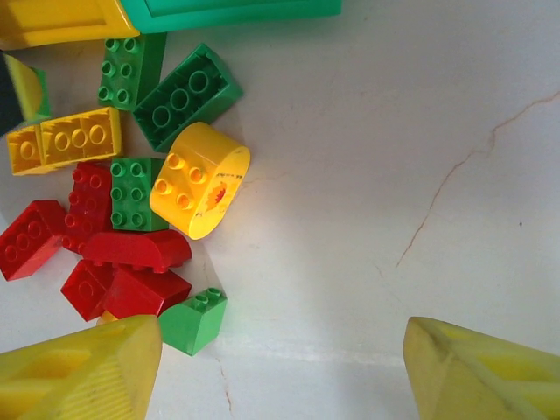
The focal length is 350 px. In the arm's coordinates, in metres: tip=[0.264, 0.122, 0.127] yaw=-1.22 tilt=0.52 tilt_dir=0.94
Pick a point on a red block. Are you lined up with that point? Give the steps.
Red block: pixel (86, 286)
Spot straight below the gripper: (341, 260)
Gap right in the picture ≈ -0.172 m
Gap up in the picture ≈ -0.025 m
Picture right, in the arm's axes = (cos(yaw), sin(yaw)) = (cos(-1.22), sin(-1.22)) = (0.344, -0.939)
Picture up, in the arm's axes = (-sin(yaw), cos(yaw)) = (0.939, 0.344)
Move = gap right * picture right + gap up * picture up = -0.172 * (0.344, -0.939) + (-0.025) * (0.939, 0.344) = (-0.083, 0.153) m
New position = tip + move = (0.264, 0.122) + (-0.083, 0.153) = (0.181, 0.275) m
Distance to move = sqrt((-0.083)^2 + 0.153^2) = 0.174 m
Lined up (within 0.02 m)? 0.174 >= 0.02, so no
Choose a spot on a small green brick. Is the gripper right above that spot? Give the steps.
Small green brick: pixel (191, 324)
Spot straight below the gripper: (341, 260)
Gap right in the picture ≈ -0.082 m
Gap up in the picture ≈ -0.037 m
Picture right, in the arm's axes = (cos(yaw), sin(yaw)) = (cos(-1.22), sin(-1.22)) = (0.344, -0.939)
Picture up, in the arm's axes = (-sin(yaw), cos(yaw)) = (0.939, 0.344)
Move = gap right * picture right + gap up * picture up = -0.082 * (0.344, -0.939) + (-0.037) * (0.939, 0.344) = (-0.063, 0.064) m
New position = tip + move = (0.264, 0.122) + (-0.063, 0.064) = (0.201, 0.186) m
Distance to move = sqrt((-0.063)^2 + 0.064^2) = 0.090 m
Lined up (within 0.02 m)? 0.090 >= 0.02, so no
